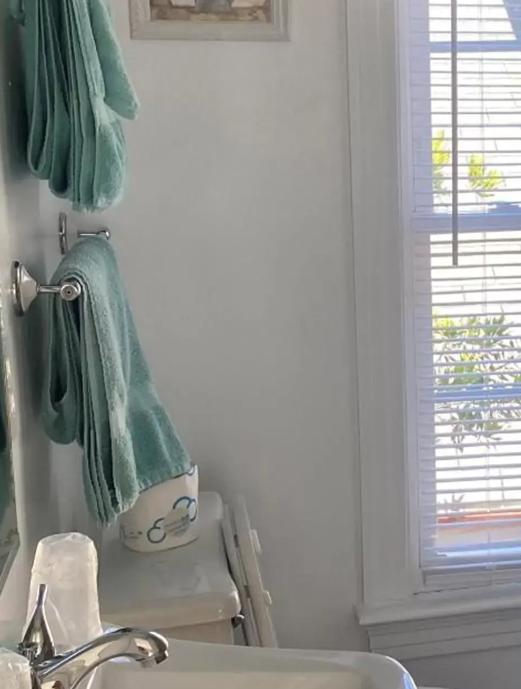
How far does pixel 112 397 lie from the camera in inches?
83.2

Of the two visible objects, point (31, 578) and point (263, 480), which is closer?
point (31, 578)

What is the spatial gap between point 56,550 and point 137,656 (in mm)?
203

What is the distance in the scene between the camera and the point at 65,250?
259cm

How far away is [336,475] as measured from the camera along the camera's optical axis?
2.84 metres

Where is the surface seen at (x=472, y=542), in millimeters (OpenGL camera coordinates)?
(446, -417, -2926)

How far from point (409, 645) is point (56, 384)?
1.13 m

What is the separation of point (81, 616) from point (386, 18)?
1579mm

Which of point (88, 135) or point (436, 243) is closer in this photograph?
point (88, 135)

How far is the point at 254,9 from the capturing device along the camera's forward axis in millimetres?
2693

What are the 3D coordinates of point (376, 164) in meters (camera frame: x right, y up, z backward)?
(0.22, 0.34, -2.75)

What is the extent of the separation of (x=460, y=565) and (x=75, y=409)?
1088mm

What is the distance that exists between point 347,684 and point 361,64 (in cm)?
148

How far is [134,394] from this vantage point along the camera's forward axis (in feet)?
7.74

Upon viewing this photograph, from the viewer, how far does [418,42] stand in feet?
9.03

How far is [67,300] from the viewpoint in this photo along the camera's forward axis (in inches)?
82.4

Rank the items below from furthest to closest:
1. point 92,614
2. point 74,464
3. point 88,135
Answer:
point 74,464 → point 88,135 → point 92,614

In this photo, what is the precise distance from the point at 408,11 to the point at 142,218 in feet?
2.10

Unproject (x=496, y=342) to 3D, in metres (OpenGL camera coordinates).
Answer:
(0.48, 0.01, -2.87)

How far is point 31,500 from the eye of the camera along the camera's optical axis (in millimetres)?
1970

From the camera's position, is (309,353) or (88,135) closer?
(88,135)

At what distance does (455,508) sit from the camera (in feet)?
9.55

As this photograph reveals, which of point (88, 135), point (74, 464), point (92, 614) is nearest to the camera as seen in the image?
point (92, 614)
